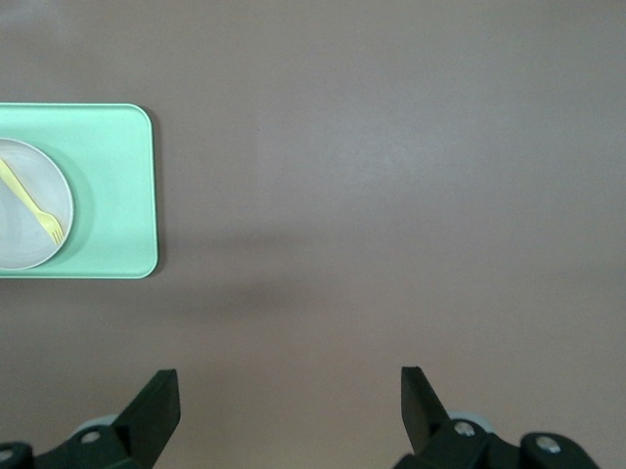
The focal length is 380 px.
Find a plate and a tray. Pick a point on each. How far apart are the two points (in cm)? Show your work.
Plate: pixel (20, 239), depth ≈ 58.7 cm
Tray: pixel (112, 186), depth ≈ 57.9 cm
Difference in the image plane ≈ 17.2 cm
Depth difference = 58.7 − 57.9 = 0.8 cm
Distance = √(difference in the image plane² + depth difference²) = √(17.2² + 0.8²) = 17.2 cm
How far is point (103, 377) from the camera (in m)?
0.620
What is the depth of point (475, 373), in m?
0.616
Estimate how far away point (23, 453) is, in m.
0.097
